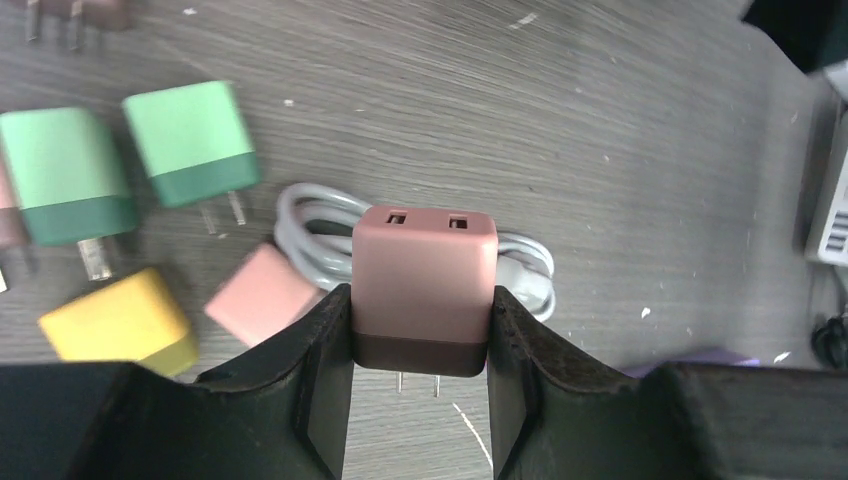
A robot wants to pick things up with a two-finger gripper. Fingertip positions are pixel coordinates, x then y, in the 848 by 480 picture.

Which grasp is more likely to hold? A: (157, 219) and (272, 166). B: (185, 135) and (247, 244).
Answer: A

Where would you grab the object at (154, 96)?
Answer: [[118, 166], [267, 132]]

